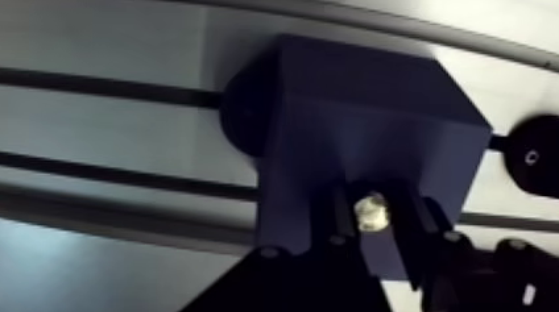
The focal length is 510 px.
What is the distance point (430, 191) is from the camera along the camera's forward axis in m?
0.181

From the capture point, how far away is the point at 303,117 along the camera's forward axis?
165mm

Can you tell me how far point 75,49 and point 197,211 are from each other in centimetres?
10.7

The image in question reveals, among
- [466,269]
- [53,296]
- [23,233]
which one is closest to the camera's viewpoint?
[466,269]

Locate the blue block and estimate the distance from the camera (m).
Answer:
(368, 127), 0.167 m

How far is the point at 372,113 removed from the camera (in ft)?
0.543

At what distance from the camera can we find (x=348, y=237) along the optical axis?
13.8cm

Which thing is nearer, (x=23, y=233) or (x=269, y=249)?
(x=269, y=249)

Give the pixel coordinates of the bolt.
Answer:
(371, 212)

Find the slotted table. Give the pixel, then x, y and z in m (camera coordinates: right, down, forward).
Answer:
(58,46), at (-0.104, -0.052, 0.219)

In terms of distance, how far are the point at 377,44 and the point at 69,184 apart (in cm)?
17.7

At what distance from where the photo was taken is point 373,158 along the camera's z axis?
0.569 feet

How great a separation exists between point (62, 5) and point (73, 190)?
0.338ft

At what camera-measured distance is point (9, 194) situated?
26.3cm

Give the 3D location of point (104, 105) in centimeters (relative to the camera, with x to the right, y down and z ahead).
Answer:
(-8.5, -2.4, 23.6)

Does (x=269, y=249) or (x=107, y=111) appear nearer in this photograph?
(x=269, y=249)

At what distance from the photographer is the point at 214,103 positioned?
24.2 centimetres

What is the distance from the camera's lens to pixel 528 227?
280 millimetres

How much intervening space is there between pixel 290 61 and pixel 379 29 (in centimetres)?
5.6

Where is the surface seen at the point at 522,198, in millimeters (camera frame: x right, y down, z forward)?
(140, 24, 267)
